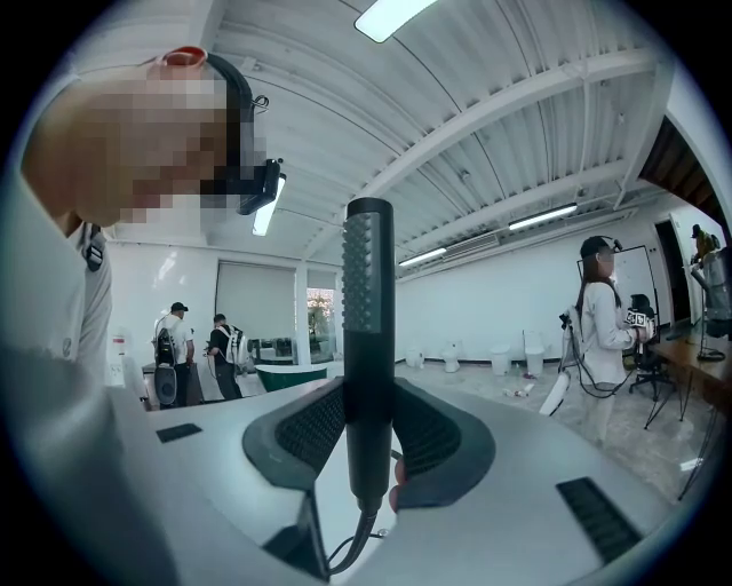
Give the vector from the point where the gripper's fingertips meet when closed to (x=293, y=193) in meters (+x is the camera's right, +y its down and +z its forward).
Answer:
(-0.948, -1.322, 1.763)

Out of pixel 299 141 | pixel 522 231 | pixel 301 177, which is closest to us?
pixel 299 141

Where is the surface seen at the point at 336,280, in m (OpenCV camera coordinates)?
(-0.811, -0.354, 4.177)

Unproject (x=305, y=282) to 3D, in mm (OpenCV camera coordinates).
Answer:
(-1382, -287, 3591)

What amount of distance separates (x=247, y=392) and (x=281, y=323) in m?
1.440

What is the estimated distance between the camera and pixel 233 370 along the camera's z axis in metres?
1.968

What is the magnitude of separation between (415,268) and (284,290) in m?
3.543

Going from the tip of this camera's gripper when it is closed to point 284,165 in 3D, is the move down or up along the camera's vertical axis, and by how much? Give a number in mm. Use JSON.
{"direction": "up", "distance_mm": 1399}

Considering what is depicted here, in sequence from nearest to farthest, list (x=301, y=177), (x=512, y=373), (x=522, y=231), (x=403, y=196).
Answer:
(x=301, y=177) < (x=403, y=196) < (x=512, y=373) < (x=522, y=231)

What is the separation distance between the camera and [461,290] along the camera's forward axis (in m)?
4.011

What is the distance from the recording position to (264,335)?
2991 millimetres

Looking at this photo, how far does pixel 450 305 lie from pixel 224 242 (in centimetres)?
512.7

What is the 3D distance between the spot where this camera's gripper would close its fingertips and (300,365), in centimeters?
355.7

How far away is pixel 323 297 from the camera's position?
3.905m

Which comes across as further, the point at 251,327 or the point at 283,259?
the point at 283,259

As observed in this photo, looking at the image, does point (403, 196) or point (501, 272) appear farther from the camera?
point (501, 272)

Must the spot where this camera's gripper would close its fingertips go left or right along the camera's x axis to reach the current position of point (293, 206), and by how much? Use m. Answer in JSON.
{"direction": "left", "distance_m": 1.045}

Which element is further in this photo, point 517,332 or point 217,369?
point 517,332

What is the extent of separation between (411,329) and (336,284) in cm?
260.5

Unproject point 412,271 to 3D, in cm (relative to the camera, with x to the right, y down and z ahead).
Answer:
(126.0, -69.9, 499.4)

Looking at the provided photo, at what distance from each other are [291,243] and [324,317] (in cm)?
177.7

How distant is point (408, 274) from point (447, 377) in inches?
118.53

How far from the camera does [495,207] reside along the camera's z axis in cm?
215.0

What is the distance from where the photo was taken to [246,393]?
2.331 m

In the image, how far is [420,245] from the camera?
10.789 feet

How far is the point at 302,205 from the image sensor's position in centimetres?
211.8

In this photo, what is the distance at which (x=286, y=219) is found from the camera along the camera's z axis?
2.345 metres
